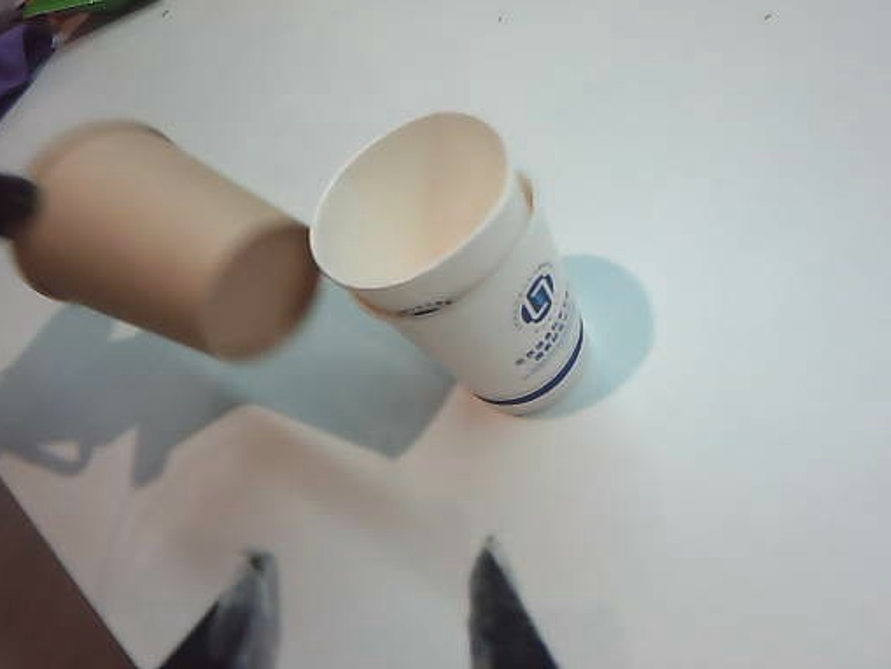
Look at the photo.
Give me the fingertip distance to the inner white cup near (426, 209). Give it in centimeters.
20.3
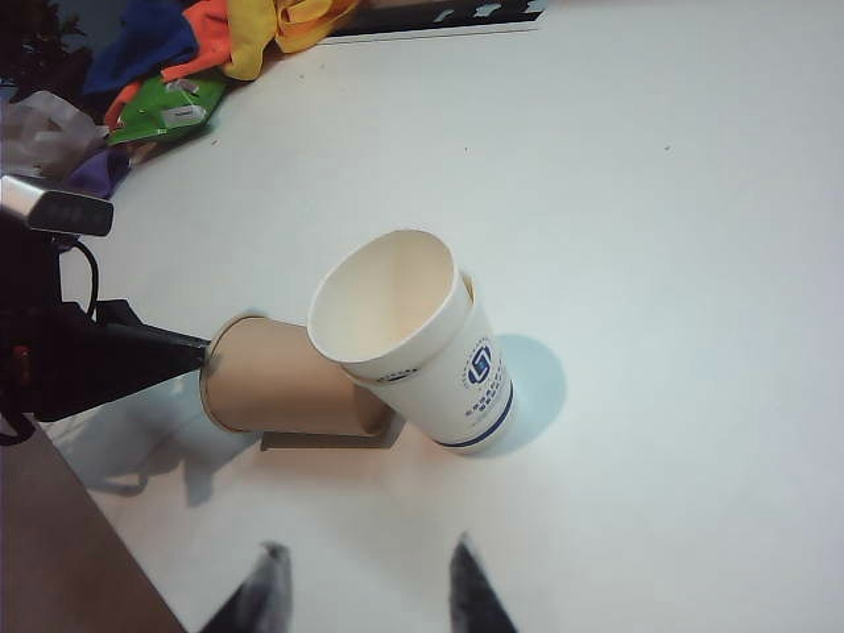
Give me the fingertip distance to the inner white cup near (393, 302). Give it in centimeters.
20.6
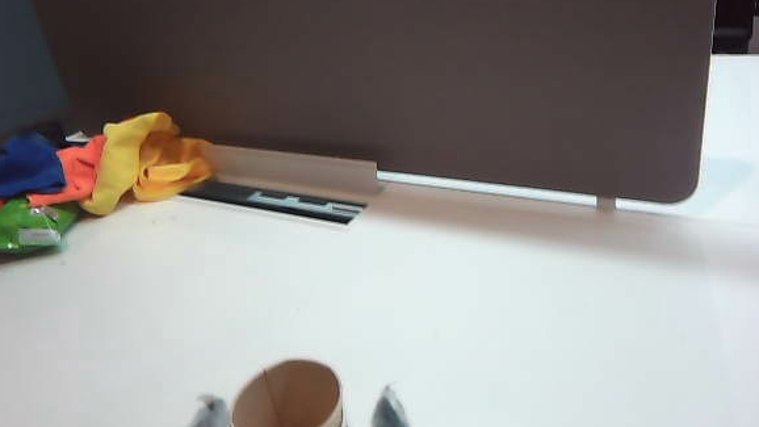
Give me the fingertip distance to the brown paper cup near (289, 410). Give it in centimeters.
37.4
